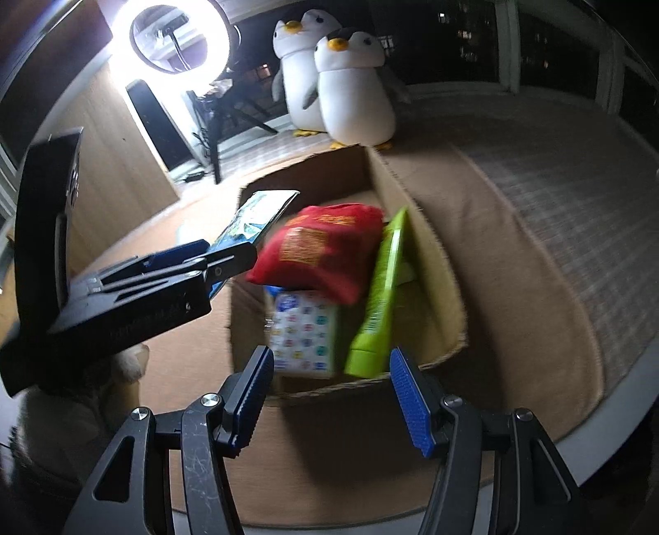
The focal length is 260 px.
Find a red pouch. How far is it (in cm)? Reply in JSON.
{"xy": [325, 247], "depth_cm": 21.6}
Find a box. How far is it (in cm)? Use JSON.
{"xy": [428, 309], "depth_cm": 21.3}
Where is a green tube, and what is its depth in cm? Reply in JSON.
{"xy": [369, 348], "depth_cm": 17.8}
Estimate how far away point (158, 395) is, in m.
0.245
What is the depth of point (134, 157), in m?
0.376
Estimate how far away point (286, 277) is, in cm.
22.0
